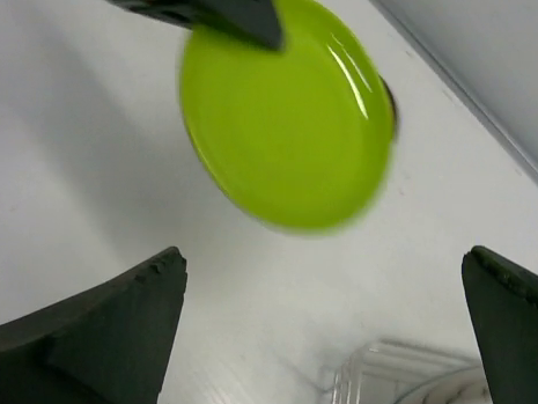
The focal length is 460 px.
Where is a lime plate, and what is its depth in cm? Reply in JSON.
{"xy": [290, 125], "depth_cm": 28.0}
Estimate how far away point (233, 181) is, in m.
0.24
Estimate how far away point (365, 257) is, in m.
0.49
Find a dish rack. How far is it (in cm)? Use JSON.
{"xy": [383, 368], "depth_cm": 44.7}
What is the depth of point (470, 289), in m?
0.14
